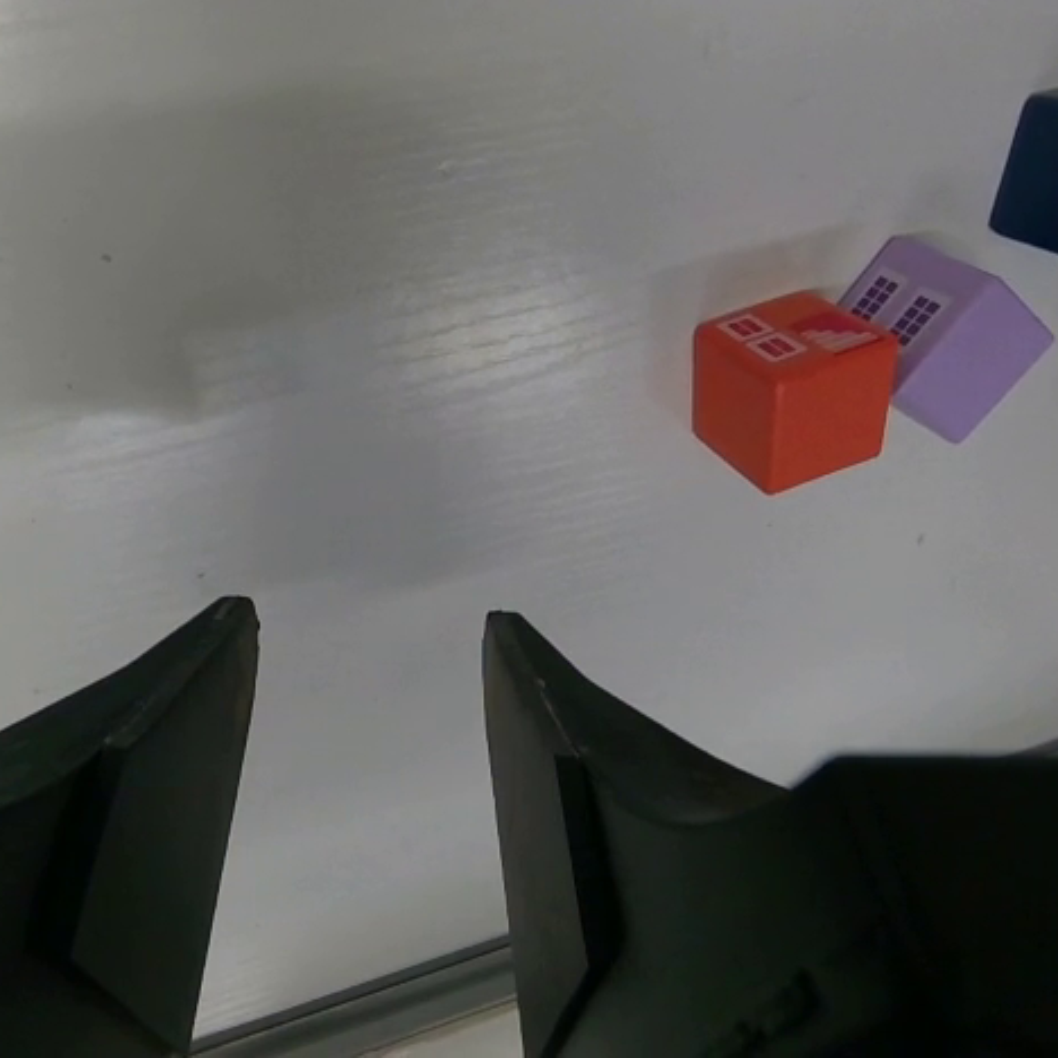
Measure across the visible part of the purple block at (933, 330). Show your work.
Physical size ≈ 4.0 cm
Endpoints: (867, 270), (1004, 394)
Apparent size = √((1004 - 867)² + (394 - 270)²) = 185 px
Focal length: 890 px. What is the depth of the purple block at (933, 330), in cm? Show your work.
Depth = focal length · physical size / apparent size = 890 · 4.0 / 185 = 19.2 cm
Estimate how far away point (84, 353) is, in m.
0.159
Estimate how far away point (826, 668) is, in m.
0.286
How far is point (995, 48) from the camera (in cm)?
18.1
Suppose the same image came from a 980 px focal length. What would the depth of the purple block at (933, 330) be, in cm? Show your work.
Depth = focal length · physical size / apparent size = 980 · 4.0 / 185 = 21.2 cm
